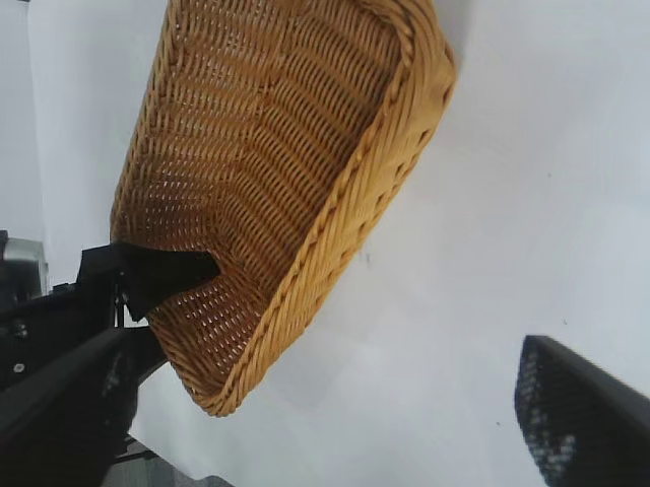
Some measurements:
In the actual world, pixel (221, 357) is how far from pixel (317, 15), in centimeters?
23.9 cm
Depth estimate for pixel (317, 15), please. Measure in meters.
0.341 m
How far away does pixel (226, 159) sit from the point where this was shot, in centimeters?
39.5 cm
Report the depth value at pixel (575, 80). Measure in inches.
9.5 in
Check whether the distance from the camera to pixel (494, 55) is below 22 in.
yes
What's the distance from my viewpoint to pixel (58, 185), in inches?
26.4 in
